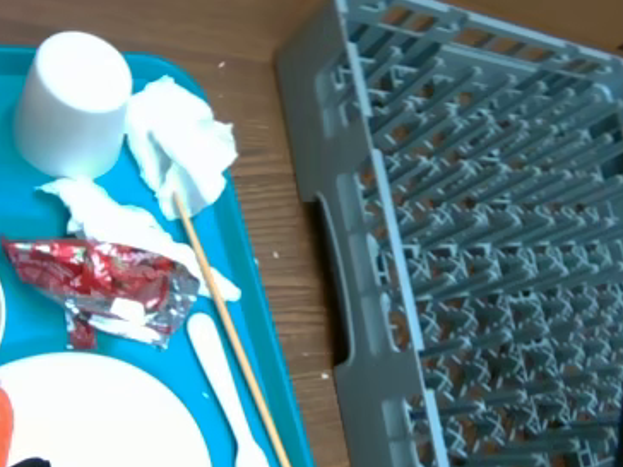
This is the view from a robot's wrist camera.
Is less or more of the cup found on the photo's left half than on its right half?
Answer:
more
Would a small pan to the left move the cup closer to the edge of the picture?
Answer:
no
